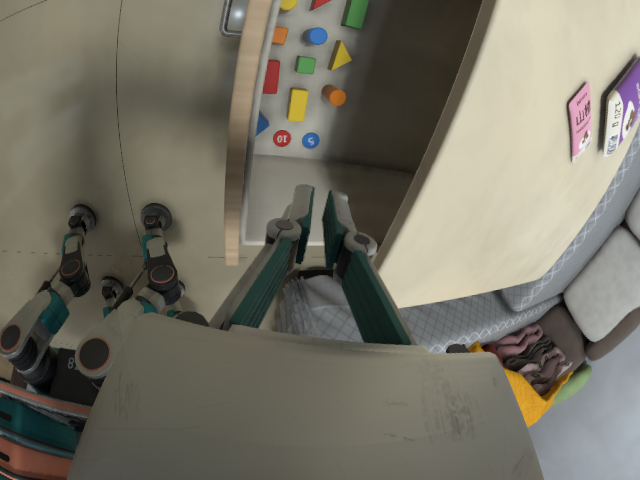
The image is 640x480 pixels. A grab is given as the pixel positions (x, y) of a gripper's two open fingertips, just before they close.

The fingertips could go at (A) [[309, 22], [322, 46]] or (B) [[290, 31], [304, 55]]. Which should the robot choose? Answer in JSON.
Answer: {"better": "A", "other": "slips"}

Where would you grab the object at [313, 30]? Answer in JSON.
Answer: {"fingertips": [[312, 22], [314, 50]]}

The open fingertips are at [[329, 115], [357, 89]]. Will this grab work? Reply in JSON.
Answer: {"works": false, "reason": "slips"}

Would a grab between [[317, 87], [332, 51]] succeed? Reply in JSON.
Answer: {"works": false, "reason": "misses"}

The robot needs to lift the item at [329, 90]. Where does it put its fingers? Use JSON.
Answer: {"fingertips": [[324, 105], [341, 83]]}

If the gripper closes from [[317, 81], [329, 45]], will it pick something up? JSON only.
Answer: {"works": false, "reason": "slips"}

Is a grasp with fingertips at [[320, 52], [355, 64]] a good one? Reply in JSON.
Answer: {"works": true}

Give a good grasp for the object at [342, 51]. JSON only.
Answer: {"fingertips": [[328, 73], [340, 37]]}

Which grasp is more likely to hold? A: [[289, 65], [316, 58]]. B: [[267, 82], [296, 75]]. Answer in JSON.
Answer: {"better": "A", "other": "finger_hits_object"}

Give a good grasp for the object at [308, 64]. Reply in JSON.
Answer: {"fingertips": [[289, 61], [318, 66]]}

